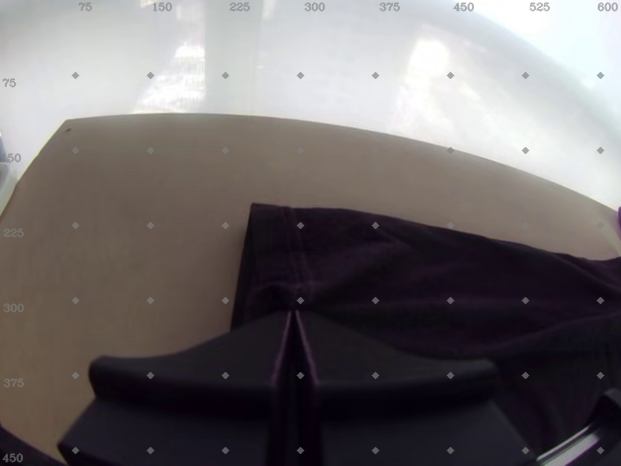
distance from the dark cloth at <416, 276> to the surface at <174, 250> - 172 mm
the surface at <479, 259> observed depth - 231 mm
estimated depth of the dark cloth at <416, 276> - 209 mm
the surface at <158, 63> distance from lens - 337 mm
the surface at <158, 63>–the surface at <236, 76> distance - 121 mm
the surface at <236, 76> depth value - 371 mm
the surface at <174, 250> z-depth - 186 mm
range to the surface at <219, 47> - 335 mm
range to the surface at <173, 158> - 240 mm
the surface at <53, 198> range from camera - 189 mm
